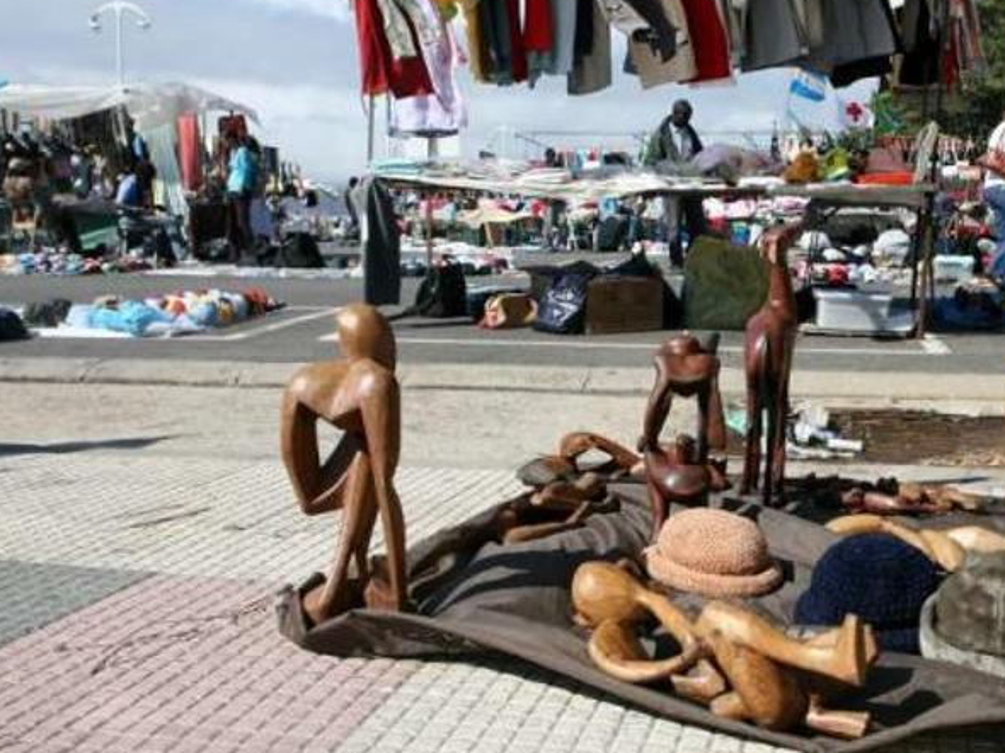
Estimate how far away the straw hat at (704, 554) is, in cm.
381.2
